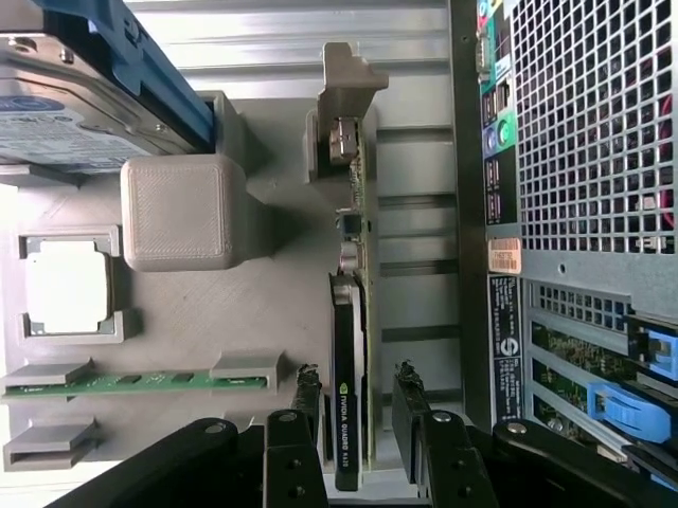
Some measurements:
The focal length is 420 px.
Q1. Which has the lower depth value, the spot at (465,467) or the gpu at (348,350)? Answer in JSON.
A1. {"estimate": "spot at (465,467)"}

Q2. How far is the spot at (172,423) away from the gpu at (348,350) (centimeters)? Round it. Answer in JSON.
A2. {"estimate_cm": 14}

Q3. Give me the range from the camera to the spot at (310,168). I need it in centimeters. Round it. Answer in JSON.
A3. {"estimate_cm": 20}

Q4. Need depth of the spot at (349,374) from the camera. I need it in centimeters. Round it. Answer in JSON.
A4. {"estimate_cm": 17}

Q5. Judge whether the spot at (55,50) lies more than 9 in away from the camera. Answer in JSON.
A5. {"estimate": false}

